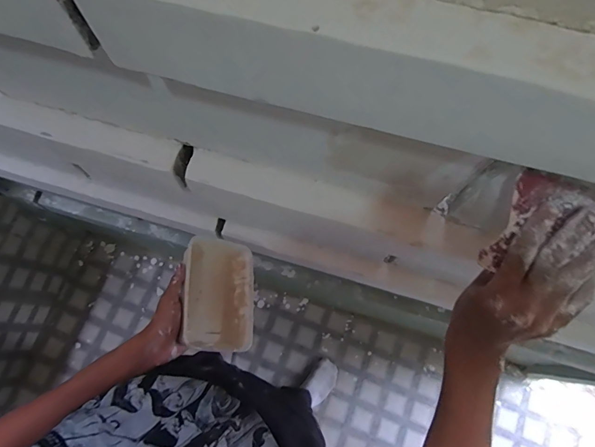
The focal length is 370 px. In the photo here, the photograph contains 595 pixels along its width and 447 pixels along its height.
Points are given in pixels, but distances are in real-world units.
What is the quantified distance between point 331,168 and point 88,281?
1417 millimetres

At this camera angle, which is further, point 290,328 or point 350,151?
point 290,328

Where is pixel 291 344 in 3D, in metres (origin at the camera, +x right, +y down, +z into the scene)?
(-0.027, 0.482, 1.494)

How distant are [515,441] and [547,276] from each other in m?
1.489

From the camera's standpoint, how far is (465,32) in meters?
0.210

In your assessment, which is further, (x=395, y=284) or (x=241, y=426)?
(x=395, y=284)

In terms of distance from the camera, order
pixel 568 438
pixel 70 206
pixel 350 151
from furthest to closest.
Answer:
pixel 568 438 → pixel 70 206 → pixel 350 151

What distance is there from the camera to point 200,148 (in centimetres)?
49.6

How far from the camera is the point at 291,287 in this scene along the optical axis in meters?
1.536

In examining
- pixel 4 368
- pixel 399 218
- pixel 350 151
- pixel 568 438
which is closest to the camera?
pixel 350 151

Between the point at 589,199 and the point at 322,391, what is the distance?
127.4 centimetres

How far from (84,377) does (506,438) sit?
155.7cm

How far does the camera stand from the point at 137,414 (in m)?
0.407

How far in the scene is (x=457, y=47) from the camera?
0.207 meters

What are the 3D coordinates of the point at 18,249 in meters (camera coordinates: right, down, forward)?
(-0.912, 0.086, 1.185)

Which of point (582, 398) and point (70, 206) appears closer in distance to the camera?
point (70, 206)

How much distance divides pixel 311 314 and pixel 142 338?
1.087m

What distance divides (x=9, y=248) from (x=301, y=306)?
1038mm

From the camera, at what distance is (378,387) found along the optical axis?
1476mm

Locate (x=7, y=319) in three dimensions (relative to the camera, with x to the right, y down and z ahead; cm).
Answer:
(-96.3, 31.8, 120.7)

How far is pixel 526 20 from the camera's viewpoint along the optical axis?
20.9 cm

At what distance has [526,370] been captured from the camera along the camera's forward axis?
4.950ft

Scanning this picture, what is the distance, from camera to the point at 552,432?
145.3cm
